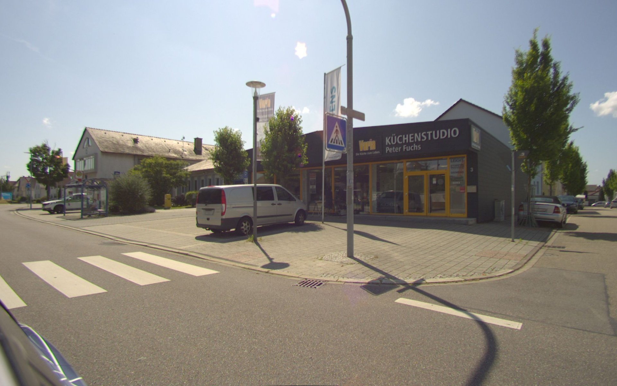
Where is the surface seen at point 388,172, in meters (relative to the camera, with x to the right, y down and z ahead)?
(6.02, -1.33, 22.76)

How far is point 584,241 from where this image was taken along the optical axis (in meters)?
10.7

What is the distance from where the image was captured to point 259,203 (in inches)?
484

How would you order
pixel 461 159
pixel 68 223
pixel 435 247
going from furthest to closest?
pixel 68 223 → pixel 461 159 → pixel 435 247

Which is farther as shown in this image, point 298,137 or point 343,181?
point 343,181

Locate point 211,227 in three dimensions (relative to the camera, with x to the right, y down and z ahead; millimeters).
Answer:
(-3278, 1244, 11446)

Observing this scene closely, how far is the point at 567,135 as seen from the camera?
12942 mm

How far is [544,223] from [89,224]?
22.9 m

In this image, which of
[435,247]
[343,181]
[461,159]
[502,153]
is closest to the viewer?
[435,247]

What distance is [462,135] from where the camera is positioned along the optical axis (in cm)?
1330

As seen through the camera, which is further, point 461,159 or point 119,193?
point 119,193

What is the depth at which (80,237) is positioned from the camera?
40.7 feet

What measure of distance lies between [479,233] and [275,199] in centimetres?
795

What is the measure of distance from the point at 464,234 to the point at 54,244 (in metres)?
14.1

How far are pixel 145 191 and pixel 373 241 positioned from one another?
21.7 meters

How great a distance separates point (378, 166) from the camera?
17980 millimetres

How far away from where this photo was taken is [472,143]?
13.2 m

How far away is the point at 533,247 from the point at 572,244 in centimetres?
155

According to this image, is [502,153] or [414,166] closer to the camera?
[502,153]

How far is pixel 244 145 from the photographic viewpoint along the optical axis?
20.5 meters

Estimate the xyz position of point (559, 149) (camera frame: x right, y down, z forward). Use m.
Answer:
(10.67, -1.74, 13.38)

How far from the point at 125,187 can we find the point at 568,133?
27.6 m

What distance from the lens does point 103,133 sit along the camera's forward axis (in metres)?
48.3
